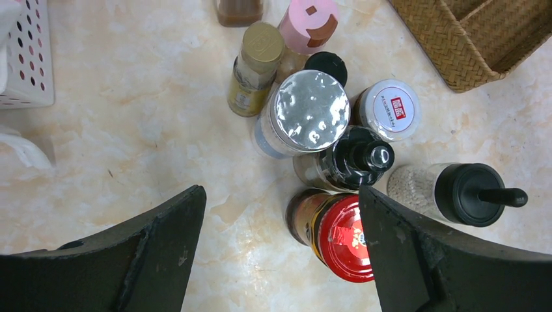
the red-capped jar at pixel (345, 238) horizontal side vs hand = Right.
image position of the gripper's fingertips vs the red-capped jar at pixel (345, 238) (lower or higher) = Higher.
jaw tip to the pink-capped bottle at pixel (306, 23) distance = 168 mm.
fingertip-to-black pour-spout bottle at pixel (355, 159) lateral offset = Right 61 mm.
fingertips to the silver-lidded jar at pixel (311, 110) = 73 mm.
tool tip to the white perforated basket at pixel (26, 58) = 276 mm.
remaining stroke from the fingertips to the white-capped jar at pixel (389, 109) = 126 mm.
